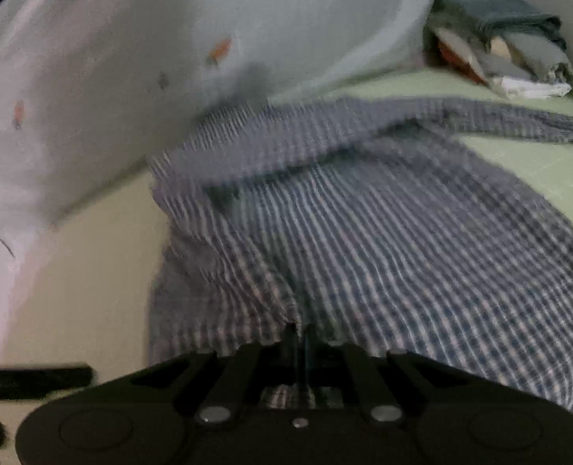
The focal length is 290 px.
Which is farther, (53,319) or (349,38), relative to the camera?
(349,38)

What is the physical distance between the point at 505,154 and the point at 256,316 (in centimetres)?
27.3

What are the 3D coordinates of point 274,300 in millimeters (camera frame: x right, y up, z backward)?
(-7, -39, -163)

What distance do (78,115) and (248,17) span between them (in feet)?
1.174

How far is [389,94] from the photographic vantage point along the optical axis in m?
0.386

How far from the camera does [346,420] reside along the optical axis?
0.050m

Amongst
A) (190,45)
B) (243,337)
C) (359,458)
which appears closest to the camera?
(359,458)

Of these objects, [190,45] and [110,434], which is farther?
[190,45]

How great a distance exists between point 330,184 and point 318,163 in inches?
1.44

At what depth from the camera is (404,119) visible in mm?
297

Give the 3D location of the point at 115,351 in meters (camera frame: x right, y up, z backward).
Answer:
(-0.144, -0.094, -0.199)

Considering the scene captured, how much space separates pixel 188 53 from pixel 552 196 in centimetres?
55.3

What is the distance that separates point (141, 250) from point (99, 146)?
0.349 meters

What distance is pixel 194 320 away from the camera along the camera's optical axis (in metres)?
0.177

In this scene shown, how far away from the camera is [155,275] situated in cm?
24.0

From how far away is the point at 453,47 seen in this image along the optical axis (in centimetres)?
48.0

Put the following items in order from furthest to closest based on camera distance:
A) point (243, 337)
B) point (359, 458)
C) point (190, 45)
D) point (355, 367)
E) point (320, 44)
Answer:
1. point (320, 44)
2. point (190, 45)
3. point (243, 337)
4. point (355, 367)
5. point (359, 458)

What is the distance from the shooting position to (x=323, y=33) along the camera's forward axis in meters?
0.499

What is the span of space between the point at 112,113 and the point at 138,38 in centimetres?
15.3

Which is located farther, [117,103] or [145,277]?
[117,103]

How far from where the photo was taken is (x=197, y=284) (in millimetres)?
199

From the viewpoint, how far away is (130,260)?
0.280 metres

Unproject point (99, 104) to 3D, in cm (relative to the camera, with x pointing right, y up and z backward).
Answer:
(-35.1, 24.8, -43.3)
